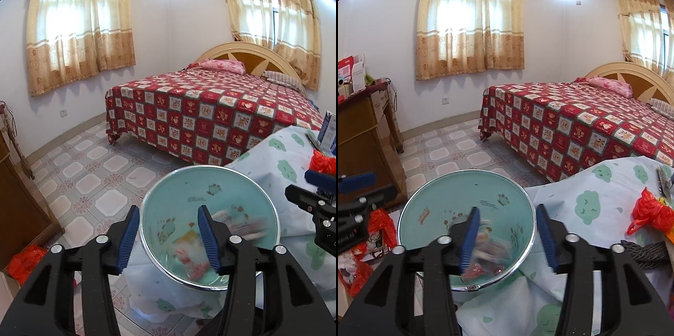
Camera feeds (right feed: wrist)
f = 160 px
Along the viewing direction, how far away is pixel [405, 158]?
1) 503 inches 2) 57 inches 3) 243 inches 4) 117 inches

2) 57 inches

Find the real distance, not the image one, between pixel [545, 217] and the pale blue cloud-print cloth near [599, 196].
1) 11 inches 2) 5 inches 3) 7 inches 4) 3 inches

3) 7 inches

Does the pale blue cloud-print cloth near [599, 196] lie beyond 4.3 inches of the camera?
1) Yes 2) No

1) Yes

Need the closer of pixel [489, 95] and pixel [560, 242] to the camera.
1) pixel [560, 242] 2) pixel [489, 95]

1) pixel [560, 242]

From the camera, how far is pixel [571, 174]?
1) 31 inches 2) 16 inches

1) 31 inches

Q: distance between pixel [405, 158] and pixel [571, 174]?
1) 61 inches 2) 112 inches 3) 33 inches 4) 18 inches

1) 61 inches

Which has more distance from the camera: pixel [545, 217] or pixel [381, 242]?
1) pixel [545, 217] 2) pixel [381, 242]

2) pixel [381, 242]

